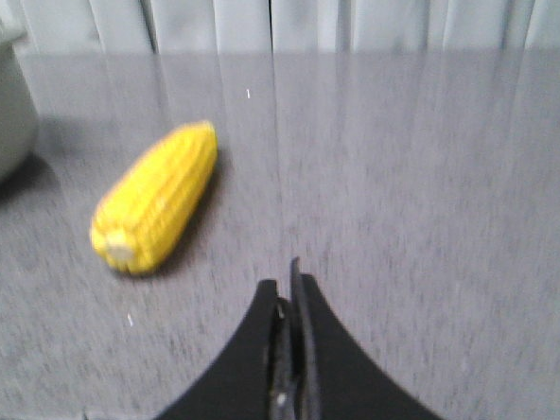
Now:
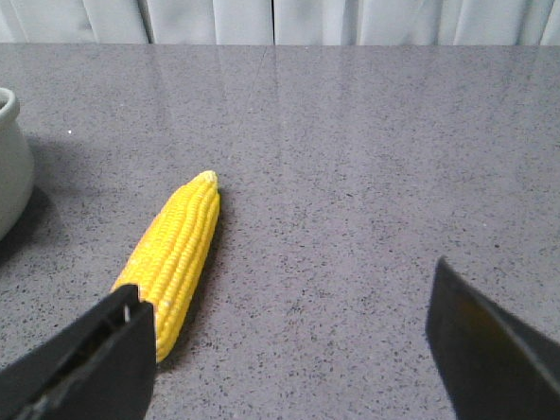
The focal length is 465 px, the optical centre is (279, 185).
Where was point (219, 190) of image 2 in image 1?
[217, 149]
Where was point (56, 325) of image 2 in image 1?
[51, 246]
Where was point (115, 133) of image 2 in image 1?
[118, 112]
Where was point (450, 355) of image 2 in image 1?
on the gripper
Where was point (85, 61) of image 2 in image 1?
[92, 64]
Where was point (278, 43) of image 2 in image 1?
[276, 48]
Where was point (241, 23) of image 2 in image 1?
[241, 30]
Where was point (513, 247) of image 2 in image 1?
[505, 181]
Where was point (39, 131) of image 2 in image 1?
[44, 112]
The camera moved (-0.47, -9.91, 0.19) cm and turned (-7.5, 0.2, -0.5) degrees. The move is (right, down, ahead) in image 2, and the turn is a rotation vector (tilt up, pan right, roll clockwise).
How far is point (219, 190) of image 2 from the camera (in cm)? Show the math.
Same point in image 1: (217, 149)
Lens distortion: small
Corrected for the turn = (217, 149) rotated by (7.5, -0.2, 0.5) degrees = (215, 86)
Shift in y = 86 − 190 = -104 px
Pixels from centre = 86 − 185 = -99 px
Depth = (focal length × move down − pixels from centre × move ahead) / shift = (465 × (-9.91) − (-99) × 0.19) / (-104) = (-4608.15 − (-18.81)) / (-104) = -4589.34 / (-104) = 44.1 cm
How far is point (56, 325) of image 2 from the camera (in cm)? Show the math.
Same point in image 1: (51, 246)
Lens distortion: small
Corrected for the turn = (51, 246) rotated by (7.5, -0.2, 0.5) degrees = (51, 183)
Shift in y = 183 − 325 = -142 px
Pixels from centre = 183 − 185 = -2 px
Depth = (focal length × move down − pixels from centre × move ahead) / shift = (465 × (-9.91) − (-2) × 0.19) / (-142) = (-4608.15 − (-0.38)) / (-142) = -4607.77 / (-142) = 32.4 cm
